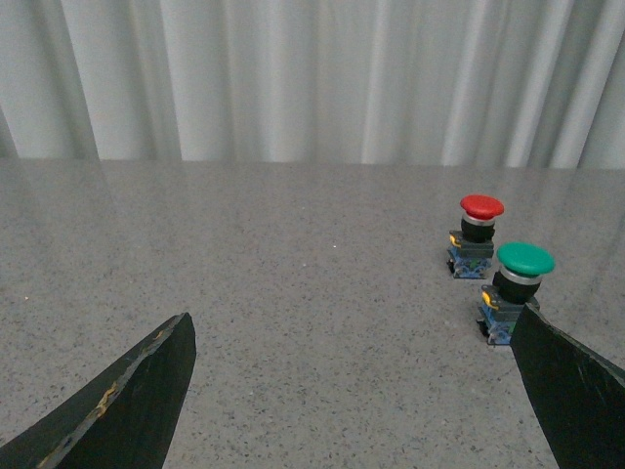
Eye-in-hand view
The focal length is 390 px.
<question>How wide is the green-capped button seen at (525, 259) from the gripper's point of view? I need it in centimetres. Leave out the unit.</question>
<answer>3.6</answer>
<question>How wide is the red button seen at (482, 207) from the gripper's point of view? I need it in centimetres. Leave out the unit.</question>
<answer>3.6</answer>
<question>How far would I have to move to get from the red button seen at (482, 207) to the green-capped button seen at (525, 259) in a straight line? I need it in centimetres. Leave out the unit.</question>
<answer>8.5</answer>
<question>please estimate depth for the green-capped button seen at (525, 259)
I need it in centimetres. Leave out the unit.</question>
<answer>27.5</answer>
